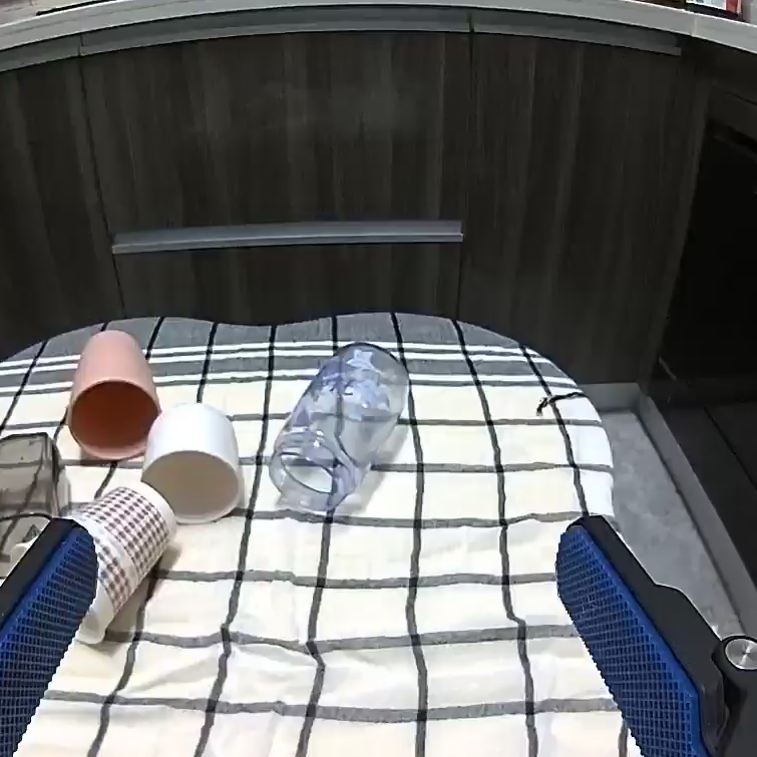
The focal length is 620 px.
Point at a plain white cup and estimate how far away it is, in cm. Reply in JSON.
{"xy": [192, 455], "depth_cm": 38.8}
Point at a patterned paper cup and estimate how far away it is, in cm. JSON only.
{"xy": [129, 523], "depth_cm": 35.2}
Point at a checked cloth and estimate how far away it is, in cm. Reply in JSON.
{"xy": [342, 741], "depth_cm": 28.1}
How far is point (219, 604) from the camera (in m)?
0.361
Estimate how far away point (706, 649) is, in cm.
6.9
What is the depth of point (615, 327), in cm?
108.4
